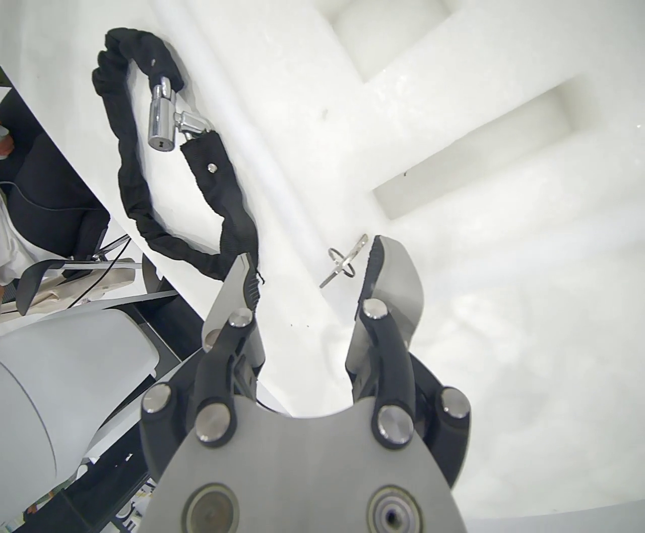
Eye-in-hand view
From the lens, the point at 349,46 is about 4.4 inches away.
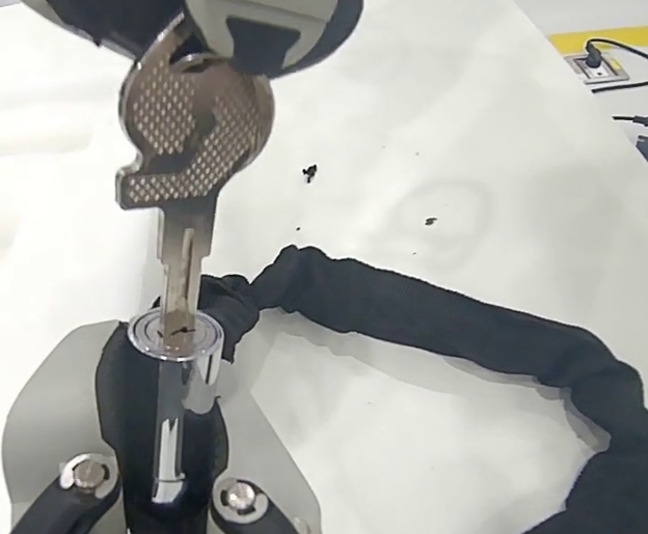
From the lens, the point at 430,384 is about 9.0 inches away.
